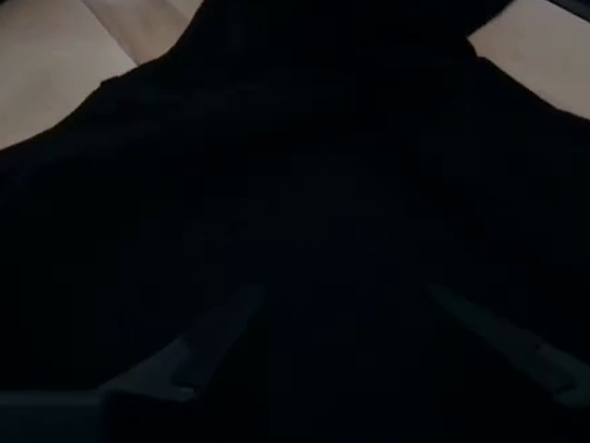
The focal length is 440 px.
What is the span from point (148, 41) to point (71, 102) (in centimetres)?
6.3

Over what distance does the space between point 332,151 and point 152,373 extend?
167mm

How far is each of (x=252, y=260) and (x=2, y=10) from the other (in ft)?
1.014

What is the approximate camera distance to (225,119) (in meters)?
0.222

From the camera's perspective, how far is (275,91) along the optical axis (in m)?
0.230

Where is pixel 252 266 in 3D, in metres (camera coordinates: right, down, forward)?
(-0.019, 0.020, 0.199)

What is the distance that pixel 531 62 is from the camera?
221 mm

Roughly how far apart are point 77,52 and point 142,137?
0.435 ft

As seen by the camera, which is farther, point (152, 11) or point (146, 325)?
point (152, 11)

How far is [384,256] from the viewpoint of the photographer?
0.188 metres

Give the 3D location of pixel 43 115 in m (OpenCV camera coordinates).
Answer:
(-0.157, -0.066, 0.282)

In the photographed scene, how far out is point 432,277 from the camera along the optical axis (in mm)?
180

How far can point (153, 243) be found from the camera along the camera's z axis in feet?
0.706

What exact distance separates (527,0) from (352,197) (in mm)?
157

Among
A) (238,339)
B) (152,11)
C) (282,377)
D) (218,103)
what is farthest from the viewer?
(152,11)

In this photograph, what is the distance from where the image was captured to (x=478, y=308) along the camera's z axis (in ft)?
0.290

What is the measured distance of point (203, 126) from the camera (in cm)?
22.1

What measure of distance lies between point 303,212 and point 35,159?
0.134 m

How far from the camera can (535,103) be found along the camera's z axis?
0.645 feet

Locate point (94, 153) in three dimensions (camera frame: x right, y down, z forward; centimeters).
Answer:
(-9.7, -3.3, 21.7)

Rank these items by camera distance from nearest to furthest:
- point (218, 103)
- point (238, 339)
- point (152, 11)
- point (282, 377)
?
point (238, 339)
point (282, 377)
point (218, 103)
point (152, 11)

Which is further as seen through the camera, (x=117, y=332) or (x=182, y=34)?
(x=182, y=34)

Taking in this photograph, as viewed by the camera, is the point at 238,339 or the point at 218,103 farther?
the point at 218,103
